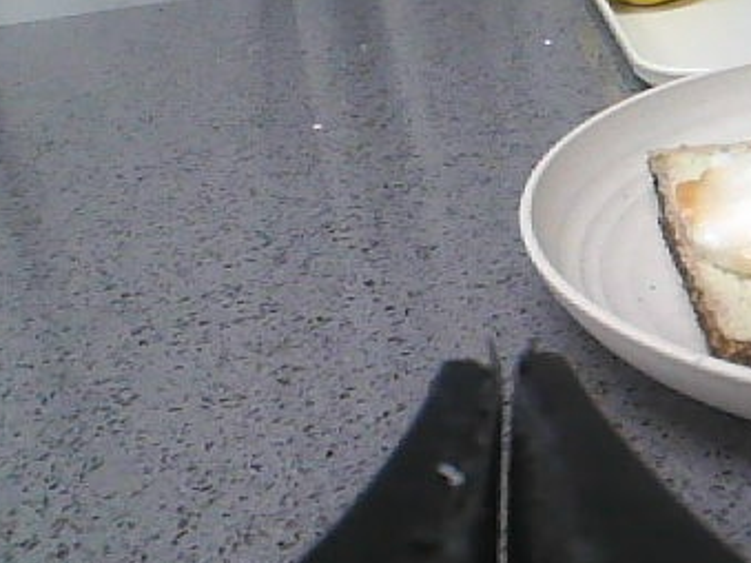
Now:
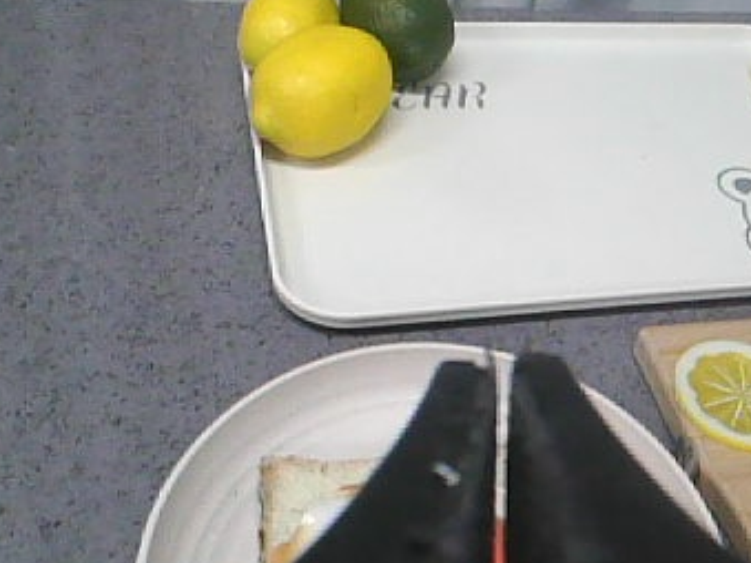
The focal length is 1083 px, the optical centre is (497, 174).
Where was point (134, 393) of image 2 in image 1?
[501, 163]
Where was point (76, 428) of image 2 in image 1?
[445, 190]
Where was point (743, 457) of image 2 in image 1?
out of view
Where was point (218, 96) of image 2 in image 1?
out of view
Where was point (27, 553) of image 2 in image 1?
[405, 268]
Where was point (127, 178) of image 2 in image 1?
[473, 46]
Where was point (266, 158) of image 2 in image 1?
[612, 6]
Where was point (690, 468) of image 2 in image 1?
out of view
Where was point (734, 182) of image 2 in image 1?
out of view
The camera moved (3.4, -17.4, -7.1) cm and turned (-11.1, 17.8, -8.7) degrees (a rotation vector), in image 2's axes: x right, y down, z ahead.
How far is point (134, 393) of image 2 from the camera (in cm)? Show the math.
In image 1: (501, 163)
Lens distortion: small
With the camera's turn undone = (501, 163) rotated by (11.1, -17.8, 8.7) degrees = (169, -83)
Disparity in y = -83 - 393 = -476 px
Pixels from centre = -83 - 174 = -257 px
Depth = (focal length × move down - pixels from centre × move ahead) / disparity = (1083 × (-17.4) - (-257) × (-7.1)) / (-476) = (-18844.2 - 1824.7) / (-476) = -20668.9 / (-476) = 43.4 cm
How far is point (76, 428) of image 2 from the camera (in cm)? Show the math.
In image 1: (445, 190)
Lens distortion: small
With the camera's turn undone = (445, 190) rotated by (11.1, -17.8, 8.7) degrees = (102, -65)
Disparity in y = -65 - 428 = -493 px
Pixels from centre = -65 - 174 = -239 px
Depth = (focal length × move down - pixels from centre × move ahead) / disparity = (1083 × (-17.4) - (-239) × (-7.1)) / (-493) = (-18844.2 - 1696.9) / (-493) = -20541.1 / (-493) = 41.7 cm
